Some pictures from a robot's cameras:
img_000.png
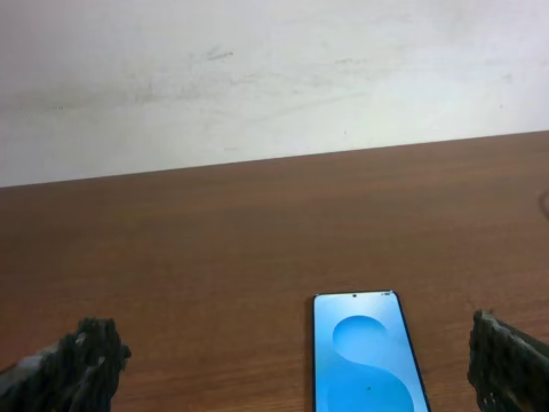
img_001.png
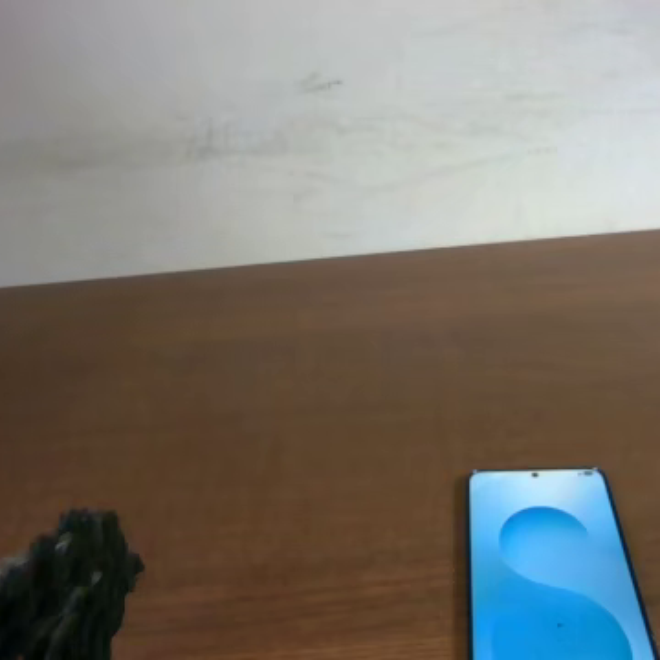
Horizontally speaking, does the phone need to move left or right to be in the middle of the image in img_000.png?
left
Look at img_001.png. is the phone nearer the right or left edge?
right
